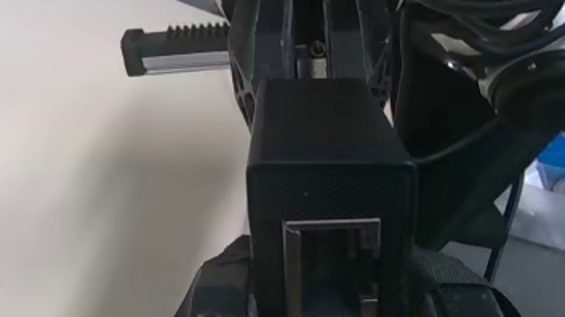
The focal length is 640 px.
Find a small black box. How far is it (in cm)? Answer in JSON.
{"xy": [330, 301], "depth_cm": 7.9}
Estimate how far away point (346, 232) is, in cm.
7.7
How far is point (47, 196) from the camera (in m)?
0.260
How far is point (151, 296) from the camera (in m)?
0.231
